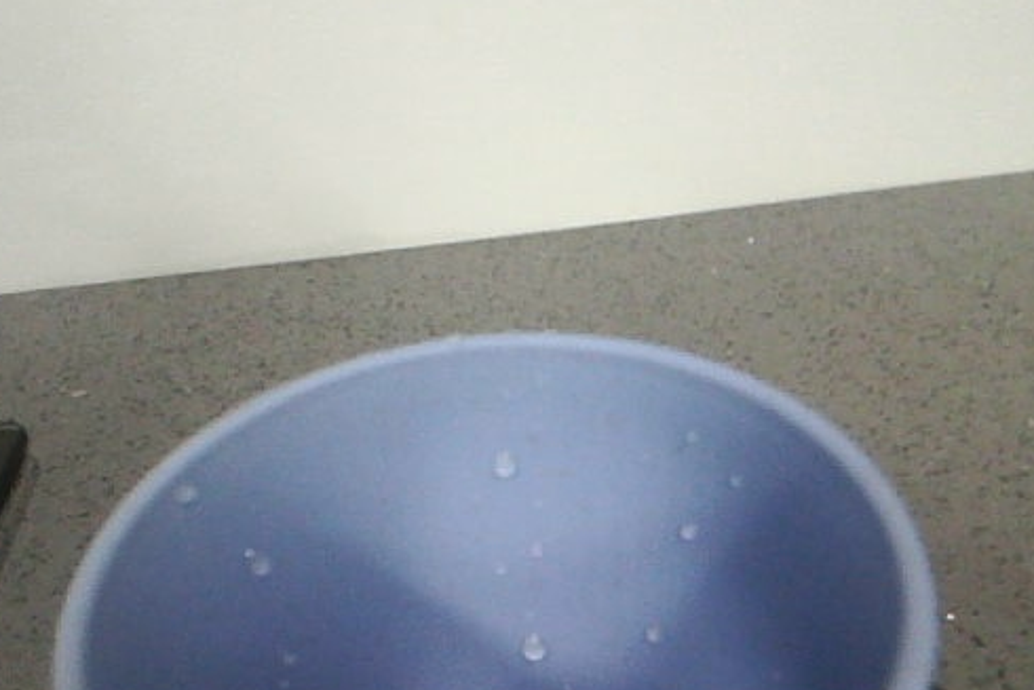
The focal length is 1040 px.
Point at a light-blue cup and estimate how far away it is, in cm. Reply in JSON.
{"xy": [501, 659], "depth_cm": 14.7}
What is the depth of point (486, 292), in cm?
37.7
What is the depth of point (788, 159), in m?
0.42
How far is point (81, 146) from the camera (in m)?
0.36
